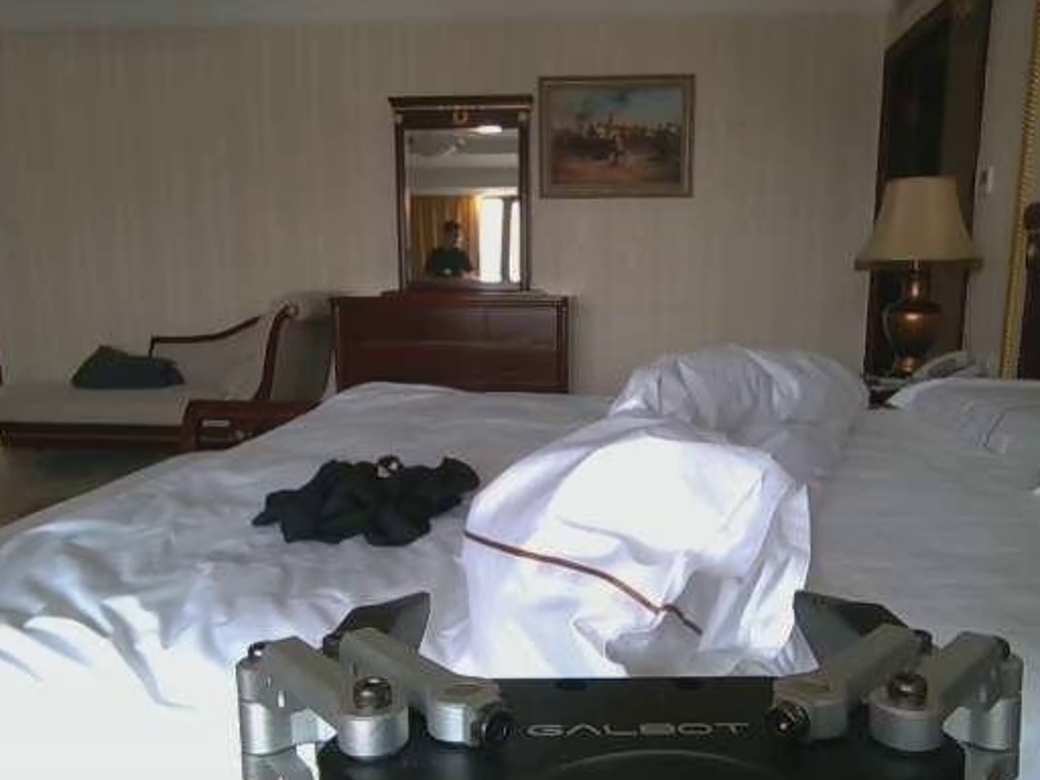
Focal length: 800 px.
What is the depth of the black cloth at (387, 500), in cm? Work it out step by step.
Actual span ≈ 26.8 cm
Opposite edges: (267, 496), (458, 503)
Apparent span = √((458 - 267)² + (503 - 496)²) = 191 px
Distance = focal length × actual span / apparent span = 800 × 26.8 / 191 = 112.3 cm
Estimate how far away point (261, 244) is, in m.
4.31
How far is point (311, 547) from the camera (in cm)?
102.8
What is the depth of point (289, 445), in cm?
162.9
